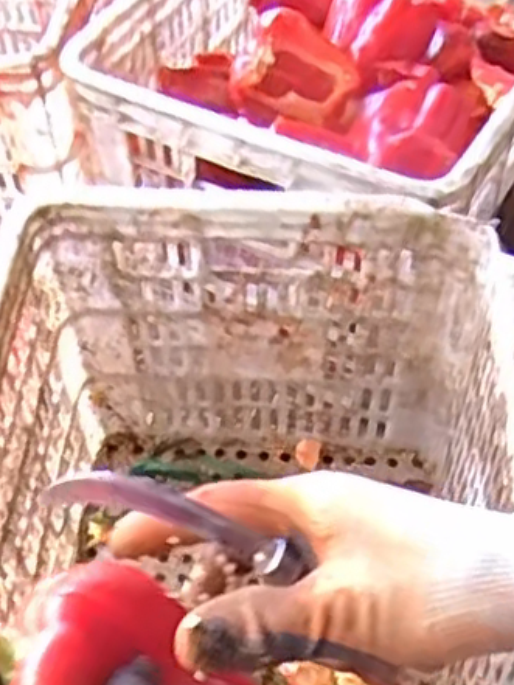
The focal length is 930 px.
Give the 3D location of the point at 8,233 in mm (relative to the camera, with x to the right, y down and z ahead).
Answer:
(-169, -71, 645)

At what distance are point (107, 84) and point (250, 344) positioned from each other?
228mm

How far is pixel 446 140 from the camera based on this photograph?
0.802 metres

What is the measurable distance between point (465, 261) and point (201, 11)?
14.37 inches

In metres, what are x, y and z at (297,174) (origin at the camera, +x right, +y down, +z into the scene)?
(0.030, -0.122, 0.715)

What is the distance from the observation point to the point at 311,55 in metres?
0.815

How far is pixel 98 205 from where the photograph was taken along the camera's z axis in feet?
2.192

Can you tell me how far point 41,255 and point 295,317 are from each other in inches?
7.83

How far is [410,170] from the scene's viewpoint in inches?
30.12

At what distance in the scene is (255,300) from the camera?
73.4cm

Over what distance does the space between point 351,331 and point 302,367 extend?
0.193ft

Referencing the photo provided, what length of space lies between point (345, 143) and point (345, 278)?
5.72 inches

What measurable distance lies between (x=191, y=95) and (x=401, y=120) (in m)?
0.182

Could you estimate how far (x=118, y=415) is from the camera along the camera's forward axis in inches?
32.48

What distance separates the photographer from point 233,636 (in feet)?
1.027

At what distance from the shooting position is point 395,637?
12.62 inches

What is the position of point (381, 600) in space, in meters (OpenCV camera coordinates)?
(0.044, 0.092, 0.321)

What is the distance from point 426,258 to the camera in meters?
0.673
